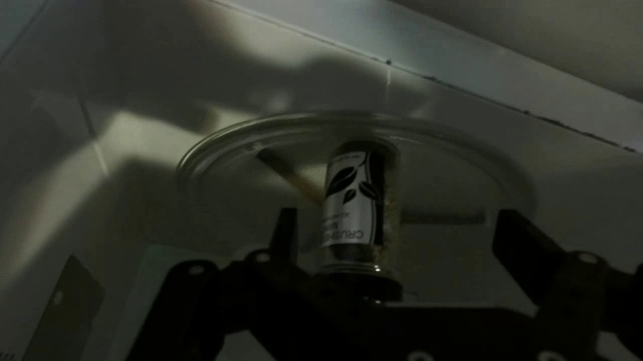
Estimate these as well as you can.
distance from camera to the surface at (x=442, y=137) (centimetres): 21.1
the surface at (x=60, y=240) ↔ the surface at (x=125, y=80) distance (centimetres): 9.0
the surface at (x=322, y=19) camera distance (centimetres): 16.5
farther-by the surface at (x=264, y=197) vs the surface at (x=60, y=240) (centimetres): 11.1
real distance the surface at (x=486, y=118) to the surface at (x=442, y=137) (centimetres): 2.6
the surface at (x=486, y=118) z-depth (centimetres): 19.4
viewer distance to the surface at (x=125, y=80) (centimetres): 19.5
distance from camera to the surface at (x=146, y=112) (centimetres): 21.7
